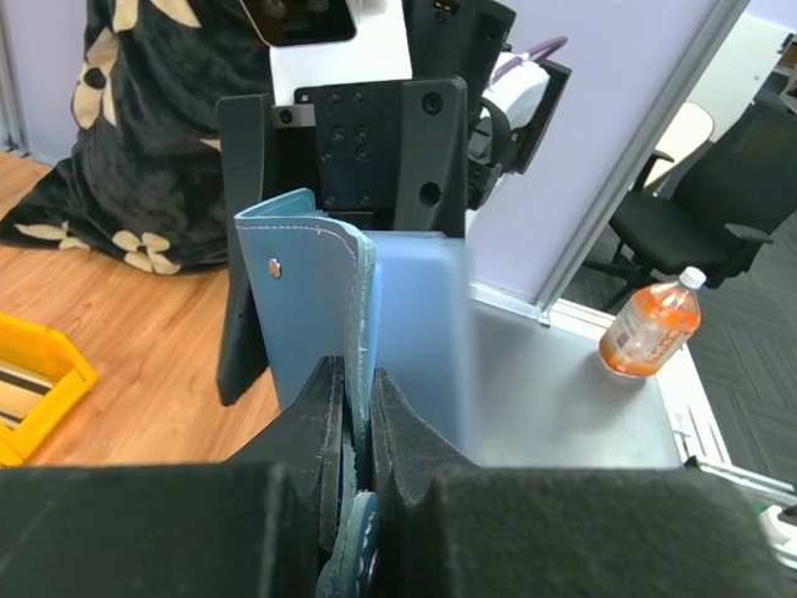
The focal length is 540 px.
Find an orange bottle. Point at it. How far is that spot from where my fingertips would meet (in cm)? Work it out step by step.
Where the fingertips would meet: at (360, 371), depth ≈ 14.9 cm
Orange bottle: at (651, 329), depth ≈ 82.8 cm
Ahead = object depth − fingertip depth = 82.8 − 14.9 = 67.9 cm
Right of the fingertips ≈ 44.8 cm
Down from the fingertips ≈ 2.0 cm
Distance = √(ahead² + right² + down²) = √(67.9² + 44.8² + 2.0²) = 81.4 cm
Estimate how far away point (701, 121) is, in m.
2.509
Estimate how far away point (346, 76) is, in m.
0.216
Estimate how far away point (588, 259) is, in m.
2.726
